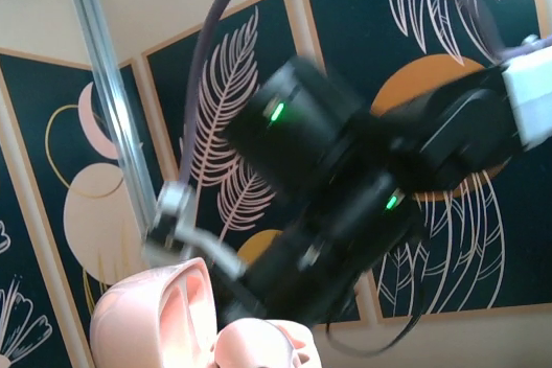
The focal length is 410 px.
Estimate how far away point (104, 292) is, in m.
0.794
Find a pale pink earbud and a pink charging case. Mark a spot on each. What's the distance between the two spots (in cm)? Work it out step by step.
Pale pink earbud: at (256, 360), depth: about 6.3 cm
Pink charging case: at (161, 354), depth: about 6.3 cm
Offset in the image plane: about 1.5 cm
Depth offset = 6.3 - 6.3 = 0.0 cm
Straight-line distance = sqrt(offset in the image plane^2 + depth offset^2) = sqrt(1.5^2 + 0.0^2) = 1.5 cm
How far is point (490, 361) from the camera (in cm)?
69.9
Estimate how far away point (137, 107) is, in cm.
87.9
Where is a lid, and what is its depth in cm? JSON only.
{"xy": [154, 320], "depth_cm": 6.3}
